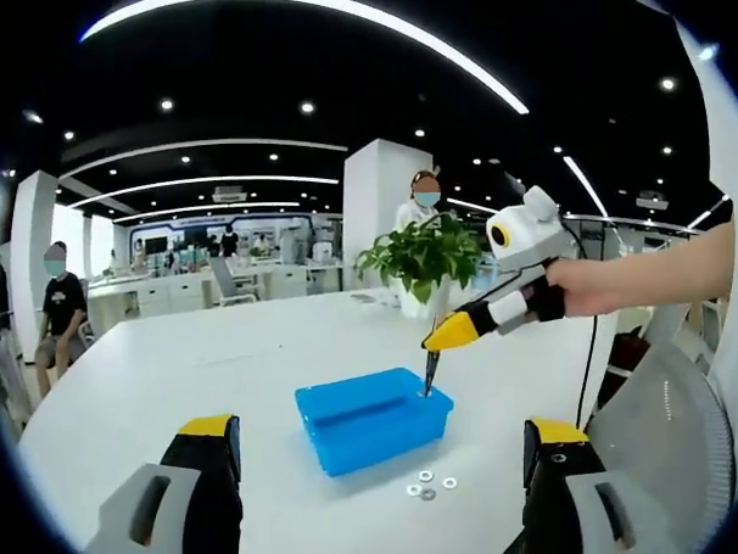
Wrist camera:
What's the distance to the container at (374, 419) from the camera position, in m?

Around 0.313 m.

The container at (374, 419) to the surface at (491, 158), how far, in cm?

Around 427.1 cm.

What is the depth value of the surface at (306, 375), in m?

Around 0.446 m.

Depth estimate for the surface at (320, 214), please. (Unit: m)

Around 5.297 m.

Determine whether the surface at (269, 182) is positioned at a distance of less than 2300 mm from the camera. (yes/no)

No.

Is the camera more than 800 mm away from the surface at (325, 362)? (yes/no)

No.

